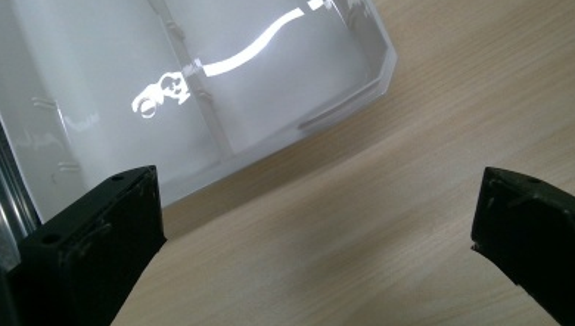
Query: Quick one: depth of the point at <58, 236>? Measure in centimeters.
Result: 6.1
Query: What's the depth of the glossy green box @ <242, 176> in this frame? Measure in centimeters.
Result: Not found.
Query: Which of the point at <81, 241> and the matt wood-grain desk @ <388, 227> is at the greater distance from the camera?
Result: matt wood-grain desk @ <388, 227>
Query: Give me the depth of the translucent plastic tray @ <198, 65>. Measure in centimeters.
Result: 16.9
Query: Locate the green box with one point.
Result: Not in frame.
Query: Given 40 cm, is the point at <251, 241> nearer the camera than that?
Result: Yes.
